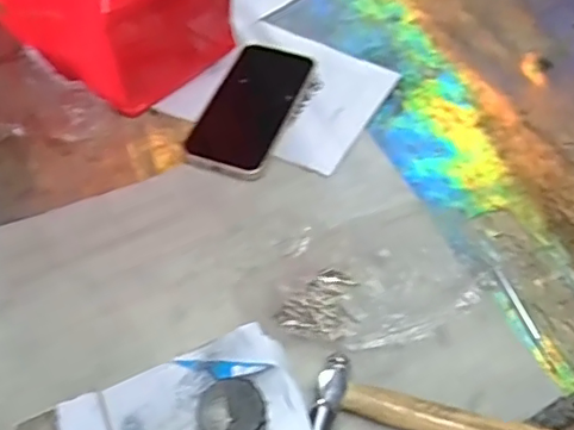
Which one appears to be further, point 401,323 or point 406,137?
point 406,137

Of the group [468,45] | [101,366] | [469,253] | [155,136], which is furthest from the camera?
[468,45]

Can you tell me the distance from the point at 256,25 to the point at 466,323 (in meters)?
0.351

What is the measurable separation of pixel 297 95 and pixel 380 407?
0.293 m

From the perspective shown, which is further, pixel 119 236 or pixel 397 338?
pixel 119 236

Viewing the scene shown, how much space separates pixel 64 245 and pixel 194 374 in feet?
0.559

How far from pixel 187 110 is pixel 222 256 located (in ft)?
0.504

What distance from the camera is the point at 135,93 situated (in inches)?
22.88

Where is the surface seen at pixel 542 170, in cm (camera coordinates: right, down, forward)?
(20.9, -3.6, 54.5)

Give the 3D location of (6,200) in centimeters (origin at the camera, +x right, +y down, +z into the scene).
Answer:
(-22.0, -1.1, 53.0)

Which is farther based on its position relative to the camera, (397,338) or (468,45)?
(468,45)

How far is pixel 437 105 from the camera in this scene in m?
0.590

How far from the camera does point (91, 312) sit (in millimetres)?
476

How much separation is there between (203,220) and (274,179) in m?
0.068

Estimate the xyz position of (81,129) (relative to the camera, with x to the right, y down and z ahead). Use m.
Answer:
(-0.170, -0.070, 0.561)

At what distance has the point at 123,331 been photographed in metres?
0.466

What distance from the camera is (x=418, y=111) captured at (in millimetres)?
587

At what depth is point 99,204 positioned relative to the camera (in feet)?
1.730

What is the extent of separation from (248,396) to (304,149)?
0.798 feet

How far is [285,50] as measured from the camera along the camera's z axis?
2.055ft

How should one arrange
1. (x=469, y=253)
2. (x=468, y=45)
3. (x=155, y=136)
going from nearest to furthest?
(x=469, y=253) → (x=155, y=136) → (x=468, y=45)

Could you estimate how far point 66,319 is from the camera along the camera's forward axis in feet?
1.552

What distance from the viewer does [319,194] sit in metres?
0.528
